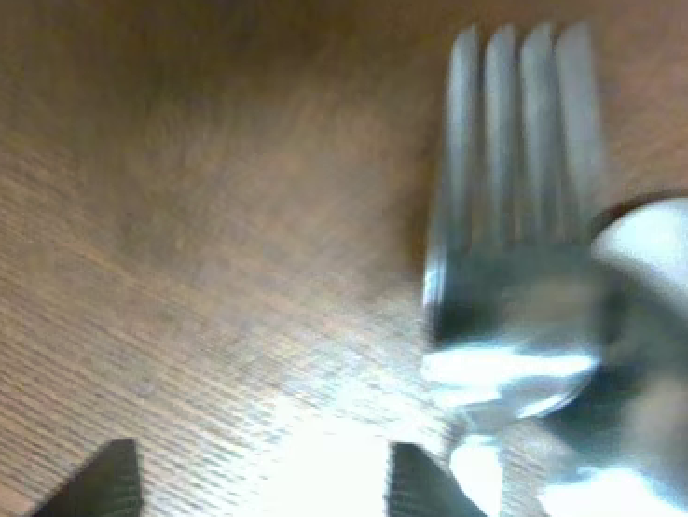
what is distance of the spot at pixel (355, 478) to the camera
Give it in mm. No need to be exact. Number only. -> 133
camera to the spot at pixel (10, 488) distance pls
Give it in mm. No need to be exact. Number only. -> 134
I'd like the distance from the camera to the spot at pixel (399, 293). Give it in mm. No need to be exact. Number only. -> 119
How far does the spot at pixel (485, 129) lie from the point of view of this shot? Give it in mm. No need to be exact. Number only. -> 109
